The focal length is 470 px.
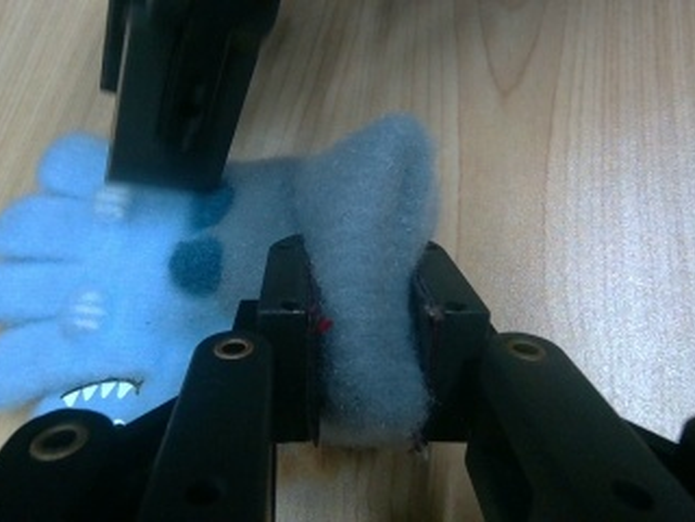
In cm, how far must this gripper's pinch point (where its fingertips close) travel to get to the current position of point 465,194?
4.0

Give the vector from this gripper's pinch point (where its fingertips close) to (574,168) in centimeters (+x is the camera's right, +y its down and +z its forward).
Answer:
(5.6, -3.0, 0.7)

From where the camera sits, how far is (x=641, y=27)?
132 millimetres

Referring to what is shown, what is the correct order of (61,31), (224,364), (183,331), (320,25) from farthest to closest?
(61,31), (320,25), (183,331), (224,364)

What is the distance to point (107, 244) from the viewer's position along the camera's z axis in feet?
0.345

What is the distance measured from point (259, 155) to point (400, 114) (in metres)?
0.043

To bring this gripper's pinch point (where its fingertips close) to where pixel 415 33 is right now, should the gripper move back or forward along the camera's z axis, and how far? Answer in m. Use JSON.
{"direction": "forward", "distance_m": 0.033}

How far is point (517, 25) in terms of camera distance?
0.141 m

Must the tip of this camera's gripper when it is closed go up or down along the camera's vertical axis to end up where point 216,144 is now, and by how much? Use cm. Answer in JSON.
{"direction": "up", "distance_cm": 3.3}

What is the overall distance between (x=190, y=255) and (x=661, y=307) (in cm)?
10.1

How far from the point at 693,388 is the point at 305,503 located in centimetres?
8.3

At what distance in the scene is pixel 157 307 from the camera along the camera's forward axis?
0.097m

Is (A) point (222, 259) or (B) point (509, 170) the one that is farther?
(B) point (509, 170)

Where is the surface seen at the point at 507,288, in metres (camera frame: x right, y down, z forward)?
(0.037, 0.006, 0.113)

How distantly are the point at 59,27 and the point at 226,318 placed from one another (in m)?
0.171

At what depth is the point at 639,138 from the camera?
0.397 ft

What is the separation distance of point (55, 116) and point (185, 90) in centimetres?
10.5

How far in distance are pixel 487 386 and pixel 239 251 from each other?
2.13 inches

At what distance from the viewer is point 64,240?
0.358ft

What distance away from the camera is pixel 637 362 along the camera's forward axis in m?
0.103

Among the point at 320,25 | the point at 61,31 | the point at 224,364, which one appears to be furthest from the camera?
the point at 61,31

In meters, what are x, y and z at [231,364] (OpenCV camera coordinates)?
(-0.016, 0.014, 0.065)

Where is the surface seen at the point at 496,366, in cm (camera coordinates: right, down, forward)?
(2.1, 1.5, 6.9)

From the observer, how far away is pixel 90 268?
10.6 centimetres

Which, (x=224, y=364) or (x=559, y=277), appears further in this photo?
(x=559, y=277)

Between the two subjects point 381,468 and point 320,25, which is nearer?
point 381,468

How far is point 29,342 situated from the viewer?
0.103m
